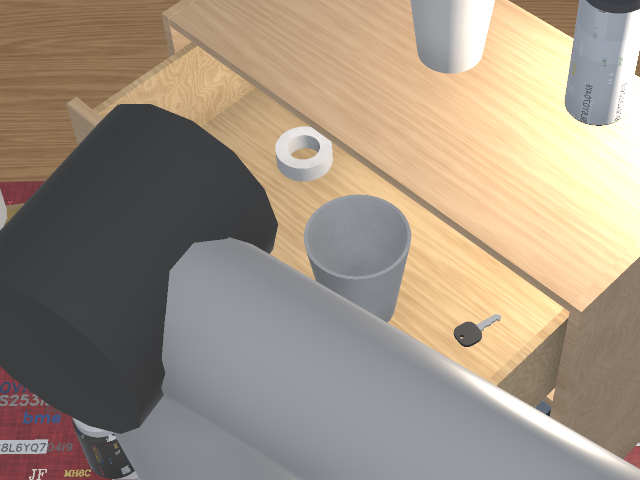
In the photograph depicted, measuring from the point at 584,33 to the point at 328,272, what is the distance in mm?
279

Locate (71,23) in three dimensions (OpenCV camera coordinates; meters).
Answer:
(-0.609, -0.531, 3.078)

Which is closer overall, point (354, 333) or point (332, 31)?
point (354, 333)

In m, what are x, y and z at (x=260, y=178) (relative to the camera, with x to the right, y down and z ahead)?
(-0.058, -0.060, 1.228)

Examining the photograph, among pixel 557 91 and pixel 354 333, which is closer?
pixel 354 333

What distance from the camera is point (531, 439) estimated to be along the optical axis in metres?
0.522

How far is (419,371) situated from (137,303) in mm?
123

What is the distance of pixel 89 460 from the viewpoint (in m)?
1.346

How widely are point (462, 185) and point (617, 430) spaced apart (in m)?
0.374

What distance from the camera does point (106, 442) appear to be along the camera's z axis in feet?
4.258

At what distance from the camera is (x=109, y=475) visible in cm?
135.4

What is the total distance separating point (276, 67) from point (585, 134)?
0.279m

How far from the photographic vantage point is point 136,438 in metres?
0.622

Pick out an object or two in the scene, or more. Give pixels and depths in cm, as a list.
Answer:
- cup [360, 250]: 112.1 cm
- key [473, 331]: 110.2 cm

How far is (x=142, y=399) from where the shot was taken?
0.538 meters

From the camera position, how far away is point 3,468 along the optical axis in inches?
54.40

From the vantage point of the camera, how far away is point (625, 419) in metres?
1.254

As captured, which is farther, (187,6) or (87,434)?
(87,434)
